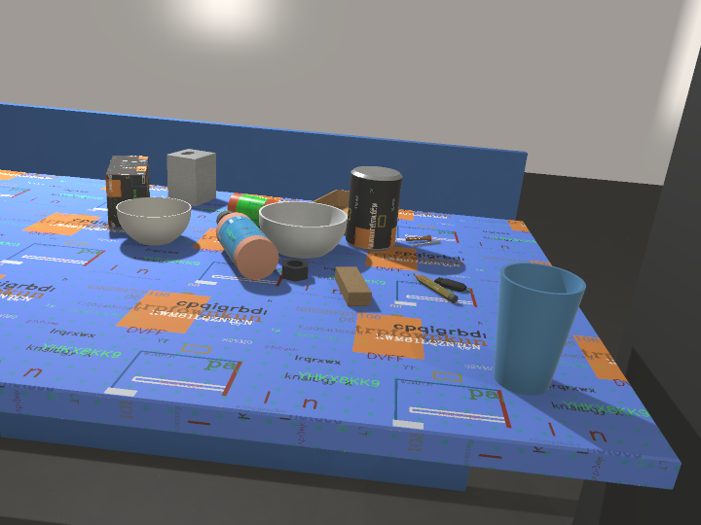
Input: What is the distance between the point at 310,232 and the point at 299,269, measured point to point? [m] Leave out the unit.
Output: 0.065
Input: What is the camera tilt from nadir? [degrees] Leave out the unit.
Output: 69
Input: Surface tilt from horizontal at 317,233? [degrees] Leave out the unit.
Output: 85
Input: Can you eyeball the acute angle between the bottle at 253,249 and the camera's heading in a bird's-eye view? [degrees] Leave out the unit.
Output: 26
